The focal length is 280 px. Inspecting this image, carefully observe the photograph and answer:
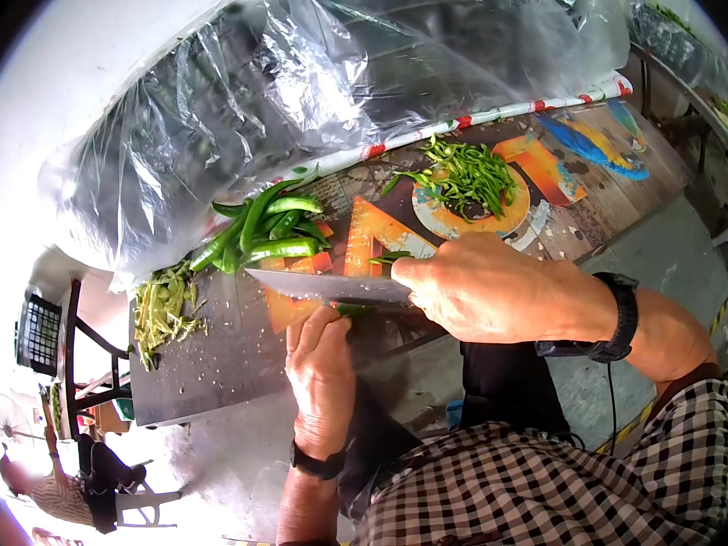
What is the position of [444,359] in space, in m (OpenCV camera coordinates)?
(0.298, 0.323, 0.976)

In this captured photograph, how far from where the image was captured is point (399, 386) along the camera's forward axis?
3.243 ft

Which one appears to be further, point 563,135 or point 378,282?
point 563,135

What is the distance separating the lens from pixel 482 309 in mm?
155

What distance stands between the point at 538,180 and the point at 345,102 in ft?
0.87

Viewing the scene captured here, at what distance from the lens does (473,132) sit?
0.36m

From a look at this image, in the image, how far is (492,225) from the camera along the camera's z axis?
0.30 meters

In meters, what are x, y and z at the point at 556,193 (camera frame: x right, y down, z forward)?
(0.249, -0.106, 0.290)

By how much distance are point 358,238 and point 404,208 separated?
0.07 m

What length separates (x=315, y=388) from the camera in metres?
0.23

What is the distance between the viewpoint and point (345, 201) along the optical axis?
1.224 ft

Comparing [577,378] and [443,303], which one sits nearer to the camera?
[443,303]

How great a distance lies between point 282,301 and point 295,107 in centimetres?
25.6

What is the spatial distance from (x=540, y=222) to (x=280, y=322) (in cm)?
34.0

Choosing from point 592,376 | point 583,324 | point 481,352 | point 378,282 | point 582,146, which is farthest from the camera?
point 592,376

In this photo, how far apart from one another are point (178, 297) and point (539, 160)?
0.60 metres

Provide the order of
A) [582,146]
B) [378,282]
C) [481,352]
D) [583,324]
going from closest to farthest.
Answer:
[583,324] < [378,282] < [582,146] < [481,352]

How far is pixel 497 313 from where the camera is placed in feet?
0.49

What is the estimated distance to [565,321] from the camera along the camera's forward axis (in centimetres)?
13.0

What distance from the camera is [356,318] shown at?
0.31m

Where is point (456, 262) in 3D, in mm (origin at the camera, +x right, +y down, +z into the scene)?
(57, -7, 167)

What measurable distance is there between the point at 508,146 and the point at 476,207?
12.6 centimetres

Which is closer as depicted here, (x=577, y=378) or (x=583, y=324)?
(x=583, y=324)
